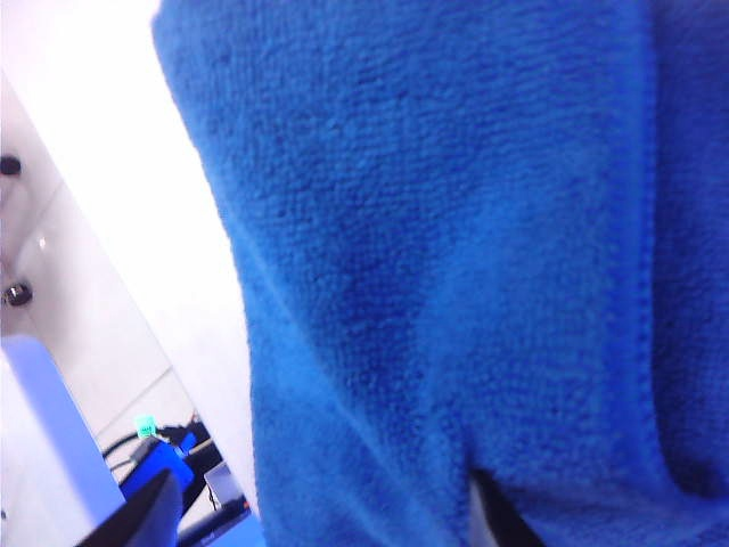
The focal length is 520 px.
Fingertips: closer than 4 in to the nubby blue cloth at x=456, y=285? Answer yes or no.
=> yes
